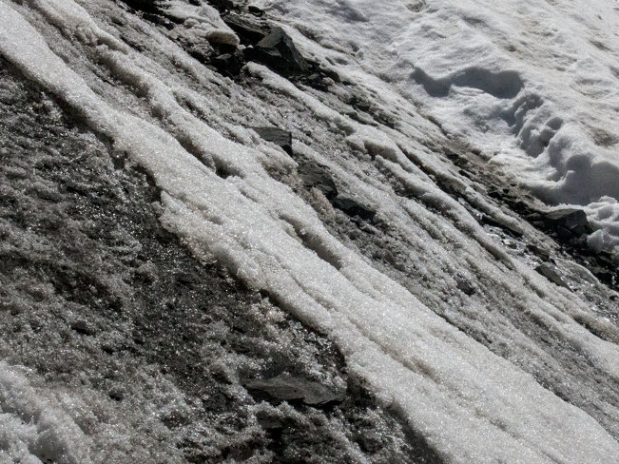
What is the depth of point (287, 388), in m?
2.607
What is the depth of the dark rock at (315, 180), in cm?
479.7
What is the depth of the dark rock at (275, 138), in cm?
490.6
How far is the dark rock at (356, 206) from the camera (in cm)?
480.1
